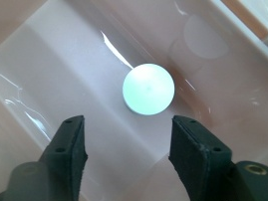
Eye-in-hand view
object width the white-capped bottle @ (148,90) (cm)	4.0
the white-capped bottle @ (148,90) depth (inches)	6.6
